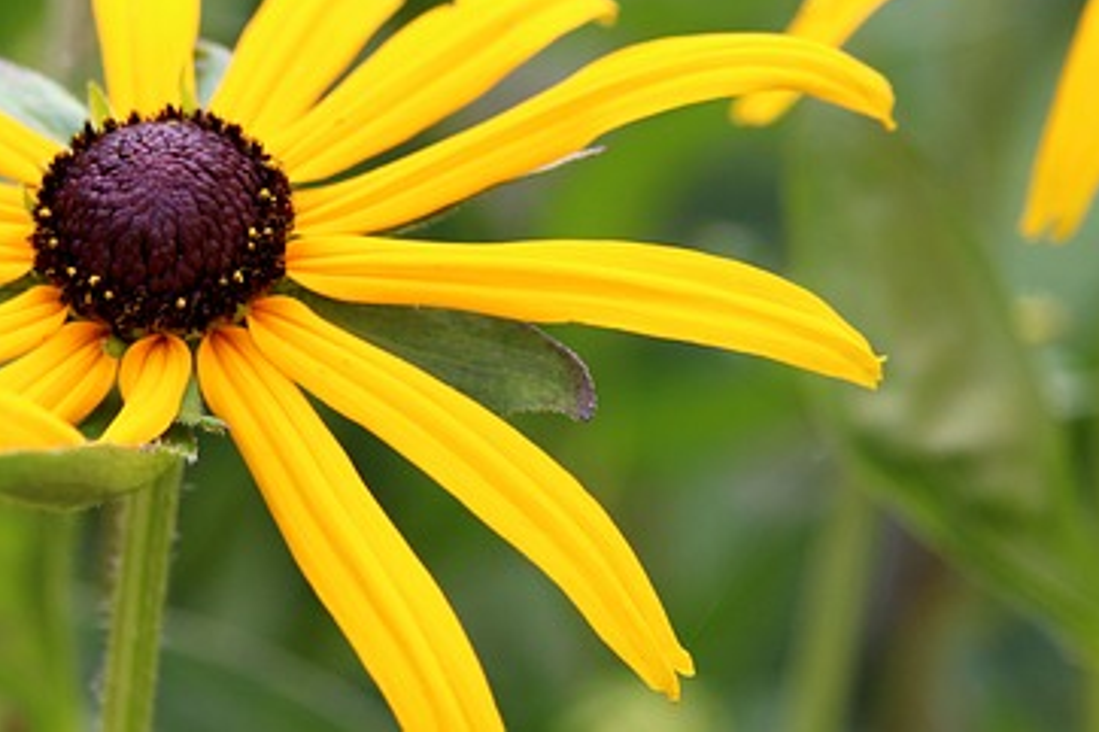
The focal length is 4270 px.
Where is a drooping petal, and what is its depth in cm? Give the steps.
Position in the image: (596, 293)
Edges: (286, 250), (869, 347)
Size in pixels = √((869 - 286)² + (347 - 250)²) = 591 px
Physical size ≈ 3.4 cm
Depth = focal length · physical size / size in pixels = 4270 · 3.4 / 591 = 24.6 cm
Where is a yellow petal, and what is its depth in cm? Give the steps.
Position in the image: (587, 119)
Edges: (302, 211), (872, 71)
Size in pixels = √((872 - 302)² + (211 - 71)²) = 587 px
Physical size ≈ 3.5 cm
Depth = focal length · physical size / size in pixels = 4270 · 3.5 / 587 = 25.5 cm
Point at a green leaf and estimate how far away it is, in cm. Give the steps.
Position in the image: (945, 378)
Edges: (818, 116), (1085, 651)
Size in pixels = √((1085 - 818)² + (651 - 116)²) = 598 px
Physical size ≈ 4.3 cm
Depth = focal length · physical size / size in pixels = 4270 · 4.3 / 598 = 30.7 cm
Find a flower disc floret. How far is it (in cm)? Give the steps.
Position in the image: (162, 223)
Edges: (31, 235), (289, 211)
Size in pixels = √((289 - 31)² + (235 - 211)²) = 259 px
Physical size ≈ 1.5 cm
Depth = focal length · physical size / size in pixels = 4270 · 1.5 / 259 = 24.7 cm
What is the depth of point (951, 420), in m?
0.304
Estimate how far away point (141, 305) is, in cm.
24.8
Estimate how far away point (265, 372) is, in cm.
24.5
